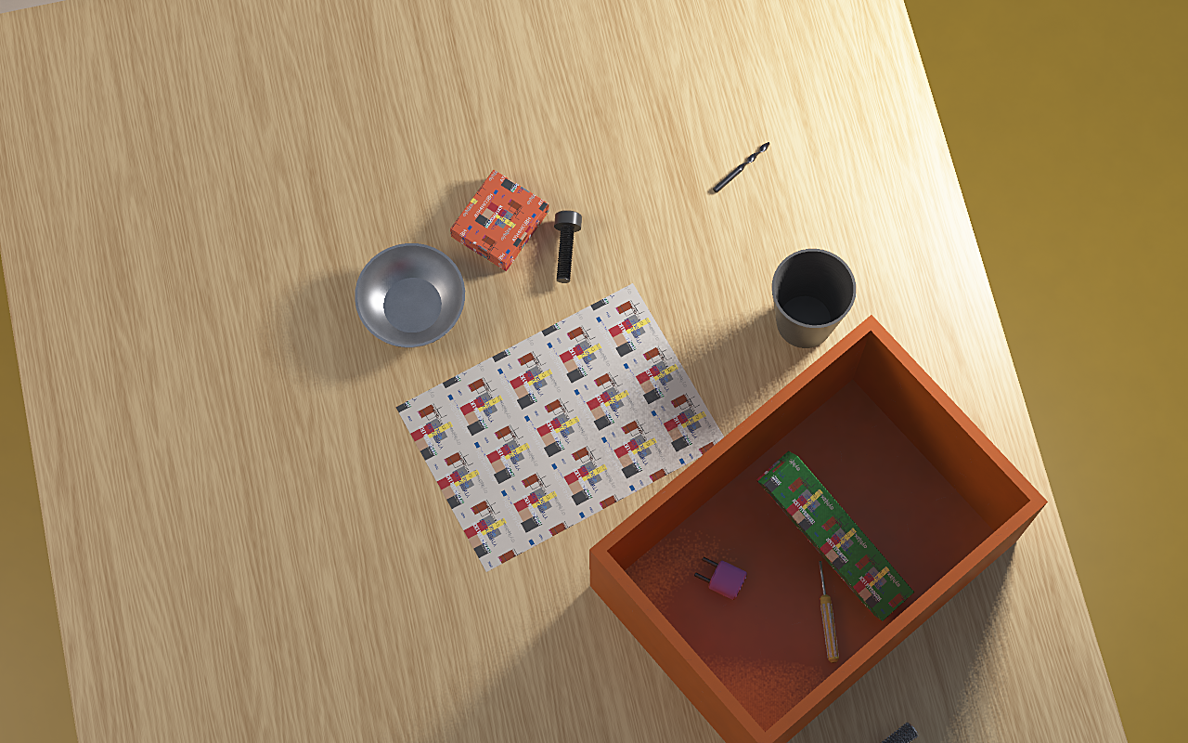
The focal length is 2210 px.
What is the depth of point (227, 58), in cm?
254.0
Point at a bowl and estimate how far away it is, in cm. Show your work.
Pixel: (409, 295)
Edges: (355, 295), (464, 295)
Apparent span = 464 - 355 = 109 px
True span ≈ 12.0 cm
Depth = focal length × true span / apparent span = 2210 × 12.0 / 109 = 243.3 cm
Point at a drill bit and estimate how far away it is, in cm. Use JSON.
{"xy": [740, 168], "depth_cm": 249.2}
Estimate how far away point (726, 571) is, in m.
2.329
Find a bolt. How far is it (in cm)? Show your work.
Pixel: (567, 230)
Edges: (568, 210), (568, 281)
Apparent span = 281 - 210 = 71 px
True span ≈ 8.0 cm
Depth = focal length × true span / apparent span = 2210 × 8.0 / 71 = 249.0 cm
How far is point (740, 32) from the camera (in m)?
2.550
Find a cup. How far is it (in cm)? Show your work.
Pixel: (811, 295)
Edges: (778, 331), (839, 257)
Apparent span = √((839 - 778)² + (331 - 257)²) = 96 px
True span ≈ 10.3 cm
Depth = focal length × true span / apparent span = 2210 × 10.3 / 96 = 237.1 cm
